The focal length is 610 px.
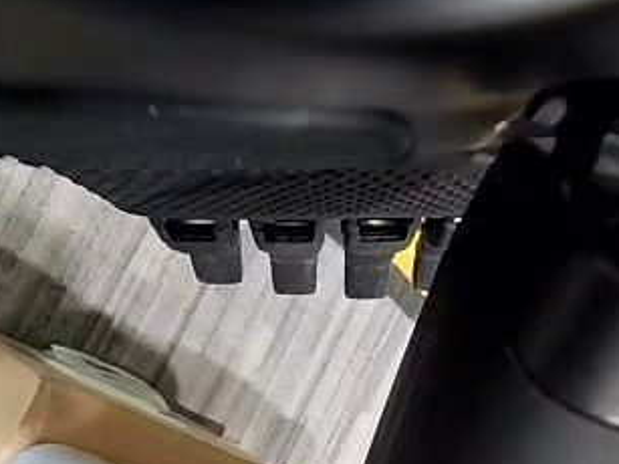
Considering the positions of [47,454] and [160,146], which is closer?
[160,146]

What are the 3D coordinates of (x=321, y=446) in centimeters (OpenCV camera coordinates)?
(1.7, 33.6, 91.4)

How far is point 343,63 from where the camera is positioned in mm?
53

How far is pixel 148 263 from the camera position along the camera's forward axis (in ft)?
2.221

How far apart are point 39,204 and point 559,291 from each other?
60.8 centimetres

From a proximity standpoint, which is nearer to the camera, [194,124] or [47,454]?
[194,124]

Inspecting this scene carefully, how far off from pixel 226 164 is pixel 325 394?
0.868 metres

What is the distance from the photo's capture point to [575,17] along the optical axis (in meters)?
0.048

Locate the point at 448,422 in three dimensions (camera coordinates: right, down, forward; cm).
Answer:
(1.5, 2.0, 6.2)

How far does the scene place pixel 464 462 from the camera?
6.0 cm

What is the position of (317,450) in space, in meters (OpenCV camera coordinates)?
(0.011, 0.341, 0.911)

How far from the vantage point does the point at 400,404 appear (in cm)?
7.1

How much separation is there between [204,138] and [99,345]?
25.18 inches

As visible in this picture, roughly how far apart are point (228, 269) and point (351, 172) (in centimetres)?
11.4

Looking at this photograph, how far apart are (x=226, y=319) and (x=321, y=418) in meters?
0.256

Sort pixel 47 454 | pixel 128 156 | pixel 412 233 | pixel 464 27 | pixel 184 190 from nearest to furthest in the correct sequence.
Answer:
pixel 464 27 < pixel 128 156 < pixel 184 190 < pixel 412 233 < pixel 47 454

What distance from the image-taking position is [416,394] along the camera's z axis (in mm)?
68

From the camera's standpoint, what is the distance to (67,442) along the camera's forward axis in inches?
17.71

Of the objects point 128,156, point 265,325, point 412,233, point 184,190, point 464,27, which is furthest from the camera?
point 265,325

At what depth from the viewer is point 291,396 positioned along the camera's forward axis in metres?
0.852

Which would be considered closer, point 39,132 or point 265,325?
point 39,132

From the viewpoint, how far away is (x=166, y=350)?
27.81 inches
